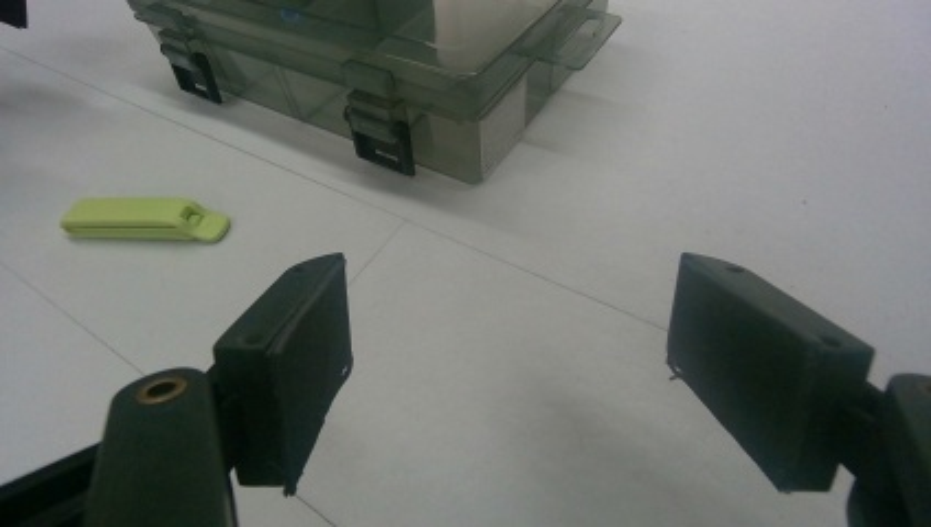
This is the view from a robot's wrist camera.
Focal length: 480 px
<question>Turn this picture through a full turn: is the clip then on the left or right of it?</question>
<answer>Left</answer>
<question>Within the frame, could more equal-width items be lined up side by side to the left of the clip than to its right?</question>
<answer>No</answer>
